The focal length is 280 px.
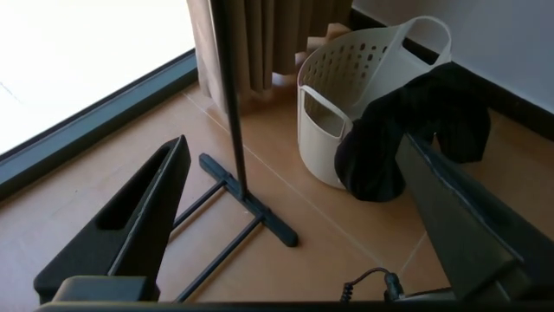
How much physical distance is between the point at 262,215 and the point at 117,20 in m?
0.779

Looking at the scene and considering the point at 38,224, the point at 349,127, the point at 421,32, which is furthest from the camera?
the point at 421,32

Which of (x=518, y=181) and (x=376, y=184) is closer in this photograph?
(x=376, y=184)

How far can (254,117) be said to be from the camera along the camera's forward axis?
108.5 cm

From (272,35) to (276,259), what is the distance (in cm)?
71.2

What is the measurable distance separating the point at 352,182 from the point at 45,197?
928 mm

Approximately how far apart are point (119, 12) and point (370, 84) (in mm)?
855

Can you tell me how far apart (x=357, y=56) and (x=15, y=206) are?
3.809 ft

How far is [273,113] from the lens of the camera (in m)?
1.095

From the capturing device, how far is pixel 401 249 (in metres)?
0.832

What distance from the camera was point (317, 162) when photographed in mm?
824

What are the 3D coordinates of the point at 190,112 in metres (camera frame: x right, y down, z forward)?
(-0.322, -0.170, 1.080)

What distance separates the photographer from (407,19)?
3.921 ft

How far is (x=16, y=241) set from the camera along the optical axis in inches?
31.76

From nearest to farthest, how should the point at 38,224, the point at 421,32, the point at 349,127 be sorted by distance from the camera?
1. the point at 349,127
2. the point at 38,224
3. the point at 421,32

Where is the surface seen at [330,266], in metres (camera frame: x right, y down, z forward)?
(0.158, 0.311, 0.801)

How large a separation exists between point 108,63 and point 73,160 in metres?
0.355

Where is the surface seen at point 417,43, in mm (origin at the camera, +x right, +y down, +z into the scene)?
(620, -490, 1217)

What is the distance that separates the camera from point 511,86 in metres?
1.060

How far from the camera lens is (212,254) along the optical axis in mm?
808

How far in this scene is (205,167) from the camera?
3.084 feet

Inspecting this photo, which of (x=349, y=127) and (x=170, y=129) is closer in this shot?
(x=349, y=127)

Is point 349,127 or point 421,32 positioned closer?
point 349,127
